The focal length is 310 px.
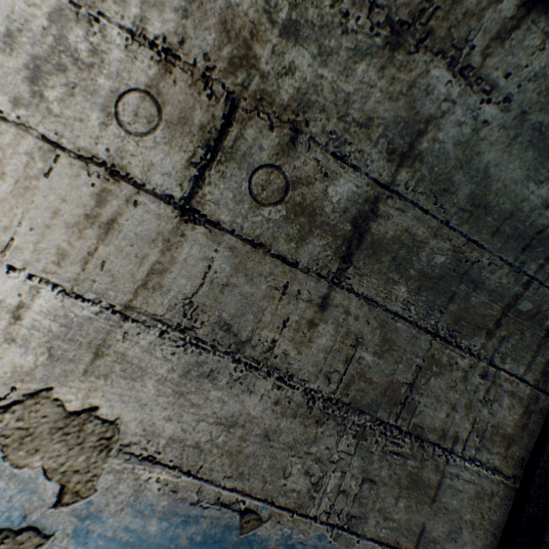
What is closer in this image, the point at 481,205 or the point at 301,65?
the point at 301,65

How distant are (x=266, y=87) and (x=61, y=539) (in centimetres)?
129

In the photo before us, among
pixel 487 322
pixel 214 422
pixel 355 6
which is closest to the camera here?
pixel 355 6

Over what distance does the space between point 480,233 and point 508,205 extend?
0.11 m

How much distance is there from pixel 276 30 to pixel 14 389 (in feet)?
3.64

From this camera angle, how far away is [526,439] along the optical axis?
3.55 feet

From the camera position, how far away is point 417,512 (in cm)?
100

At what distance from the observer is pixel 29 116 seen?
2.70 feet

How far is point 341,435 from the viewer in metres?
0.96

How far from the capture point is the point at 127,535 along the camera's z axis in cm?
85

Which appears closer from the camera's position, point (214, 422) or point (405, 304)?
point (214, 422)

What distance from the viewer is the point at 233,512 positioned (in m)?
0.90

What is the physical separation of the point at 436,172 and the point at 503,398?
0.82 m

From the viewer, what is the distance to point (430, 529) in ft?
3.30

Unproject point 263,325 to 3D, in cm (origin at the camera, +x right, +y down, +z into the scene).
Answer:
(-3, 15, 93)

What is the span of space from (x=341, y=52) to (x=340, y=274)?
58cm

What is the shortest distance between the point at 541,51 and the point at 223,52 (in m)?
0.75

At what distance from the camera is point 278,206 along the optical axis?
2.99 ft

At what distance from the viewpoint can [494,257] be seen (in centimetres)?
98

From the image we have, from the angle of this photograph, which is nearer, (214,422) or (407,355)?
(214,422)

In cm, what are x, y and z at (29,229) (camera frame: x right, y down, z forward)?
(-63, -12, 83)

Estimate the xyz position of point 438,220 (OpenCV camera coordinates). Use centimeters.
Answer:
(50, -17, 94)

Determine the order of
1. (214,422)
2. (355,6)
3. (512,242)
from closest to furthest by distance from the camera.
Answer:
(355,6) < (214,422) < (512,242)
